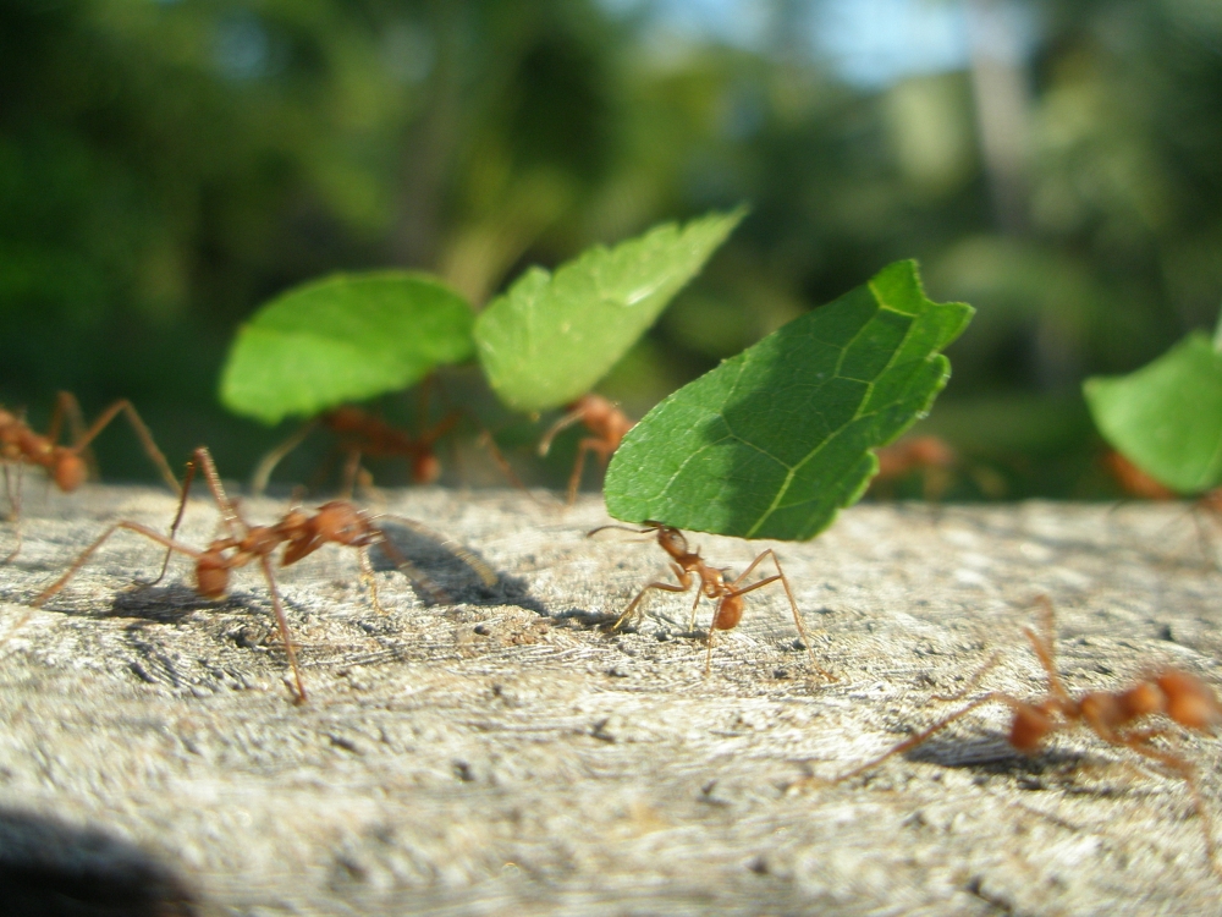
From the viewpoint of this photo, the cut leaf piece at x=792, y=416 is 0.049 metres away.
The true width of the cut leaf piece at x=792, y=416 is 0.007 metres.
